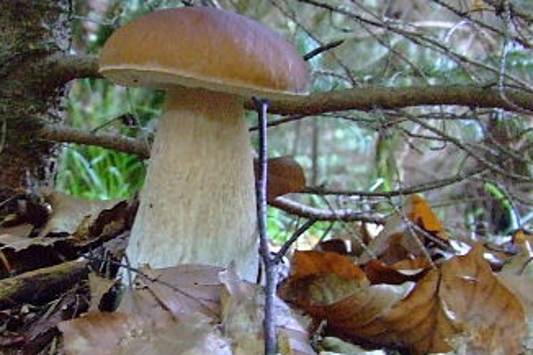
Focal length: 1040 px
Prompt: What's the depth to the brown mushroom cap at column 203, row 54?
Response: 448 mm

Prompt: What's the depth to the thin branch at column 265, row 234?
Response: 488 mm

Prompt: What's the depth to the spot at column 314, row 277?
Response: 511 mm

